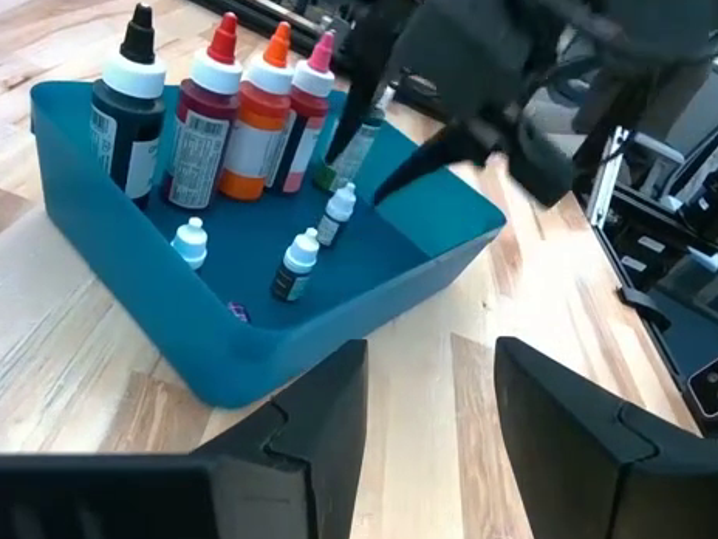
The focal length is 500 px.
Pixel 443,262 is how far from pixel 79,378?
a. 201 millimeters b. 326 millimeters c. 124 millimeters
a
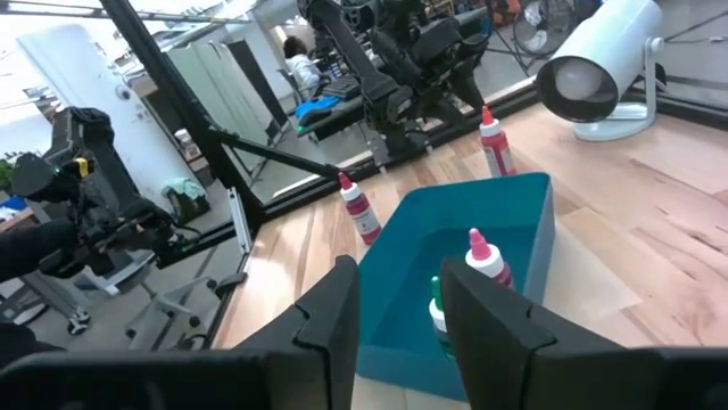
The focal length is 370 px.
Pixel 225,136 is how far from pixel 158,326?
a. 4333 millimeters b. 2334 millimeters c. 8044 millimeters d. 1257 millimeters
b
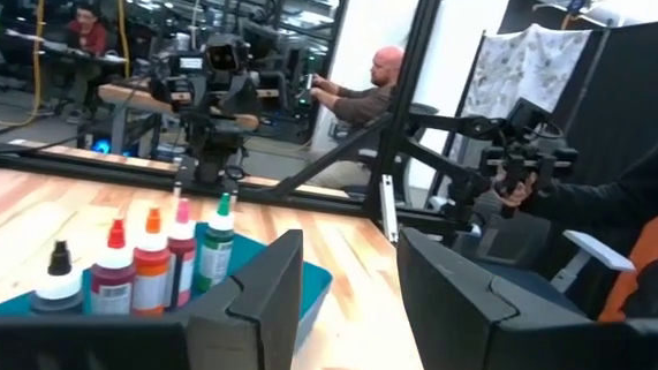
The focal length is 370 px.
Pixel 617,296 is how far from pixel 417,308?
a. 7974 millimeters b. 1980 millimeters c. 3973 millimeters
b
